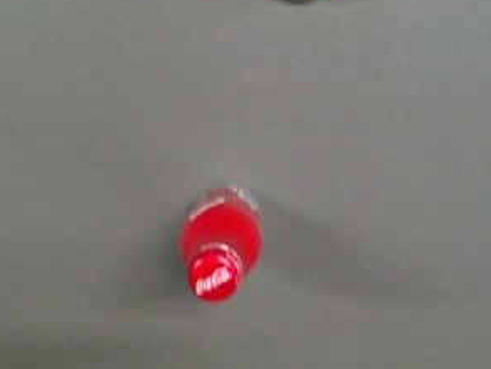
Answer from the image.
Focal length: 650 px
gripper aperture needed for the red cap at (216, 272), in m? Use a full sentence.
The real width of the red cap at (216, 272) is roughly 0.030 m.
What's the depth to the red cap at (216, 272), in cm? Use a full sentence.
From where the picture was taken, the red cap at (216, 272) is about 34.0 cm away.
